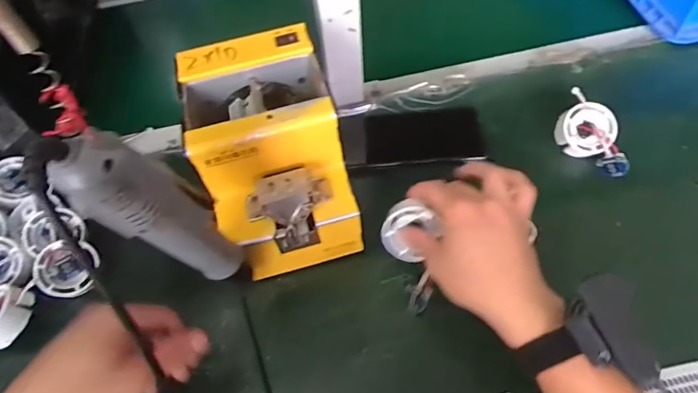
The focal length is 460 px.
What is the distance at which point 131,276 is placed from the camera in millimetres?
486

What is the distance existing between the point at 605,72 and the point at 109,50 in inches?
28.88

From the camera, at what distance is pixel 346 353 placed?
0.411m

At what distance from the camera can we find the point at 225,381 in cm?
40.2

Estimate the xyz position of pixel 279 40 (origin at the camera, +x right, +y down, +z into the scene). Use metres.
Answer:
(-0.063, -0.143, 0.421)

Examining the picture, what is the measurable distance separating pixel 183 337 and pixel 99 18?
23.68 inches

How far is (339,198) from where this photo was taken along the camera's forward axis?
1.342ft

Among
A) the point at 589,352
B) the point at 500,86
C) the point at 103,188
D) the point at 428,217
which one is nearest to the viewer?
the point at 103,188

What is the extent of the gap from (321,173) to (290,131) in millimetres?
59

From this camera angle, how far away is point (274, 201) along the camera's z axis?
0.387 meters

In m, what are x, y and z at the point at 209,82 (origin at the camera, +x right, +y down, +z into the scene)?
(-0.130, -0.107, 0.432)

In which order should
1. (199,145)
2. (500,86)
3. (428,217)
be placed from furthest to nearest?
1. (500,86)
2. (428,217)
3. (199,145)

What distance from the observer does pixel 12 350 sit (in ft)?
1.418

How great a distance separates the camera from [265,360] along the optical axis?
0.416 meters

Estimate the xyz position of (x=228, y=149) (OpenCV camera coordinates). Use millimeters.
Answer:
(-97, -38, 371)

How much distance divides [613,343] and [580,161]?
26.7 cm

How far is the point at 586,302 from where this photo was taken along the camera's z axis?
0.980 ft

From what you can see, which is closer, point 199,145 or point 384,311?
point 199,145

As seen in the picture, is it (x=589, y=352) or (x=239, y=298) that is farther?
(x=239, y=298)

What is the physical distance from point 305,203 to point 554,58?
0.385m

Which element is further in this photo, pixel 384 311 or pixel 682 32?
pixel 682 32

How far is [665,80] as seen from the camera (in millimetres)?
547

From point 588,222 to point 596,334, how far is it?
20.7 cm
